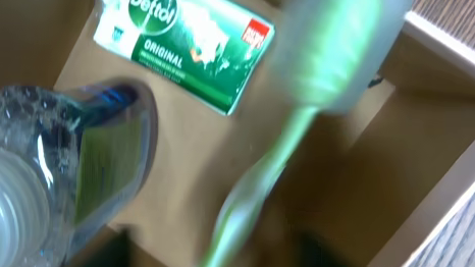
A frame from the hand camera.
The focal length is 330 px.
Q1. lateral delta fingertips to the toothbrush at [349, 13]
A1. 3.9 cm to the right

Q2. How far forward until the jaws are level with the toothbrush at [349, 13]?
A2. Roughly 3.0 cm

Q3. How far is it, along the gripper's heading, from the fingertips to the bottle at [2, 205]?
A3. Roughly 0.6 cm

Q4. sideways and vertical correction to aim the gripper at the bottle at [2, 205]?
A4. 6.3 cm to the left, then 0.8 cm up

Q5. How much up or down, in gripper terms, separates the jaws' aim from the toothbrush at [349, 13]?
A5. 5.9 cm up

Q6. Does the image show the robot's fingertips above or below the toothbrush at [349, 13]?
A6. Below

